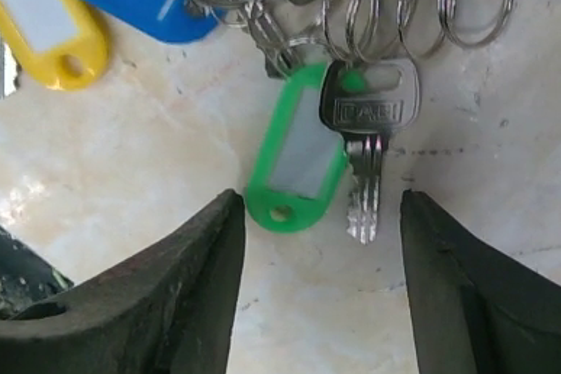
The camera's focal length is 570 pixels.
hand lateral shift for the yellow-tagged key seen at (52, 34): 6 cm left.
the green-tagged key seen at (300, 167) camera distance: 15 cm.
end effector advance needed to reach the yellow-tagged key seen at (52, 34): 2 cm.
